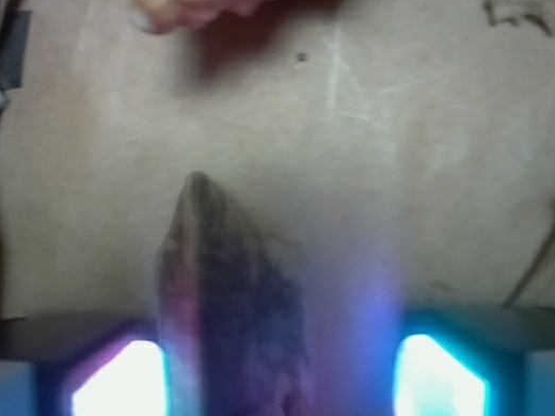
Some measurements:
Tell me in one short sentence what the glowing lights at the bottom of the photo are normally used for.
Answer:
Lights like these are normally used to illuminate what is in front of them.
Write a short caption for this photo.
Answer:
Dark, pointed object on a tan surface
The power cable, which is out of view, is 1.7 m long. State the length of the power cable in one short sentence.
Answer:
The power cable is 1.7 m long.
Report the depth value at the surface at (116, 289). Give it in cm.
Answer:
About 6.2 cm
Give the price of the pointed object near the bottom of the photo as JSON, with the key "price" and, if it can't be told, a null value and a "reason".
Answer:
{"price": null, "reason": "The photo doesn't show what it costs."}
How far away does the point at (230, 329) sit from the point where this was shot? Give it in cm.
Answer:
About 6.8 cm
